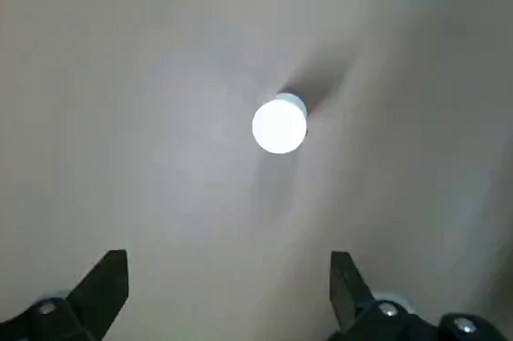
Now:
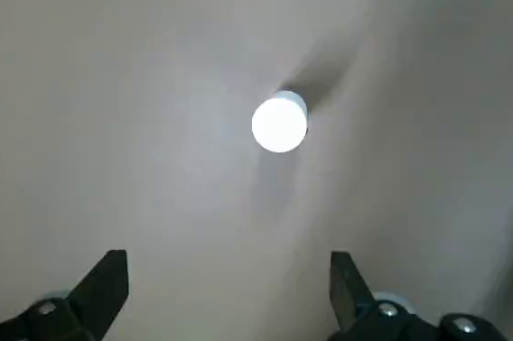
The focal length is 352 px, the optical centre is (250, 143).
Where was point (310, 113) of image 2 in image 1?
[310, 115]
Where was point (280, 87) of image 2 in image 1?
[280, 90]
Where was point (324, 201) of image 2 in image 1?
[324, 202]
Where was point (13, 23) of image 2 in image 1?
[16, 25]
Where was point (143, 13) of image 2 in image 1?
[144, 15]
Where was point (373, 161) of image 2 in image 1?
[372, 162]
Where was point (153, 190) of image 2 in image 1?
[153, 191]
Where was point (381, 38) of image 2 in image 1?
[380, 41]
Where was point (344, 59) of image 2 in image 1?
[344, 62]
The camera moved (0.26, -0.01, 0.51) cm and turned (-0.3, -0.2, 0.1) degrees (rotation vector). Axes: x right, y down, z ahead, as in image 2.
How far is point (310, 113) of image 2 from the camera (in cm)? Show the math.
Same point in image 1: (310, 115)
Lens distortion: small
Corrected for the turn = (310, 115) rotated by (0.3, 0.2, -0.1) degrees = (311, 113)
Parallax in x = 311 - 310 = 1 px, too small to triangulate
Depth ≈ 54.7 cm
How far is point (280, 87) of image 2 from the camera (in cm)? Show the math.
Same point in image 1: (280, 90)
Lens distortion: small
Corrected for the turn = (280, 90) rotated by (0.3, 0.2, -0.1) degrees = (281, 88)
Parallax in x = 281 - 280 = 1 px, too small to triangulate
Depth ≈ 54.6 cm
